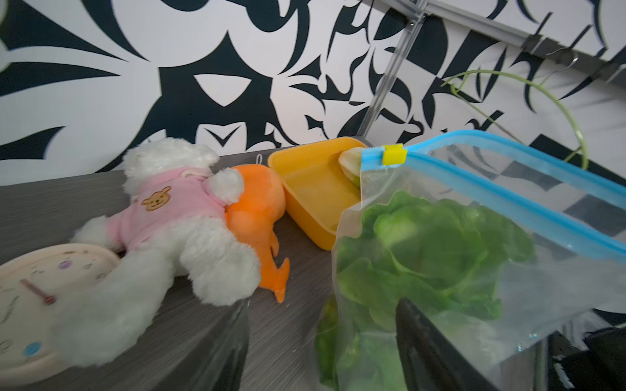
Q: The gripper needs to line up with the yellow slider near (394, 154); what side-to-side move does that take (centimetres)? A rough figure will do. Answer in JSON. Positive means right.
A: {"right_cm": 5}
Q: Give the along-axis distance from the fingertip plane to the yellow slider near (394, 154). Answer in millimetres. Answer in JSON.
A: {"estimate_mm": 85}
